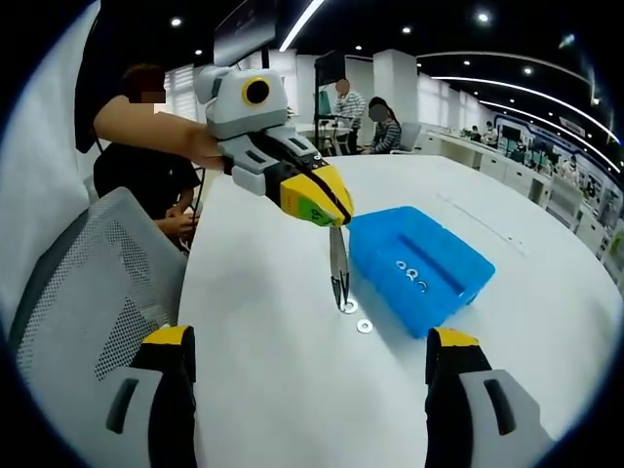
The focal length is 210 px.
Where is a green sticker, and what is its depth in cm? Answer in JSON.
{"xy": [310, 212], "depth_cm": 14.0}
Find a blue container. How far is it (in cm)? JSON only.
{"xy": [397, 241], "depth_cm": 30.0}
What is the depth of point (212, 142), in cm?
17.9
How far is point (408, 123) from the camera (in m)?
1.917
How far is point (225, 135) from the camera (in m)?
0.157
